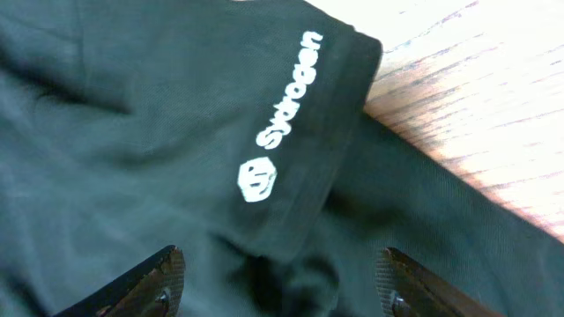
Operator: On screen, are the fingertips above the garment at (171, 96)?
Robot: no
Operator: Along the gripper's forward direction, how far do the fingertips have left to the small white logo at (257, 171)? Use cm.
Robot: 5.7 centimetres
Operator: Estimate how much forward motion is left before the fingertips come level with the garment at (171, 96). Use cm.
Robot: 7.8 centimetres
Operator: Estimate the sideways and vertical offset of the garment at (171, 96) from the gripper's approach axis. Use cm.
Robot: left 5.7 centimetres / up 3.8 centimetres
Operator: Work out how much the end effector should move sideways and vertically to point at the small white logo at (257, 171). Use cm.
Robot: left 1.1 centimetres / up 0.4 centimetres
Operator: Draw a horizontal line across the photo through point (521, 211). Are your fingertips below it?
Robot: yes
